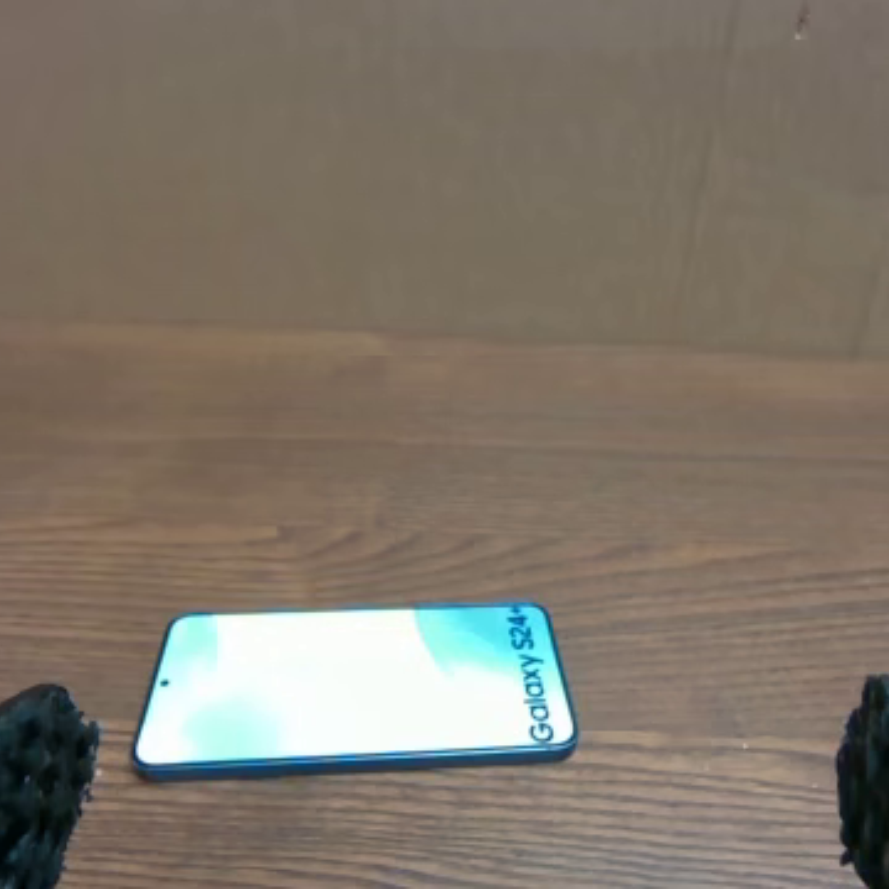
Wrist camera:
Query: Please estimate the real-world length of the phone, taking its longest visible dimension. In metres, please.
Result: About 0.155 m.
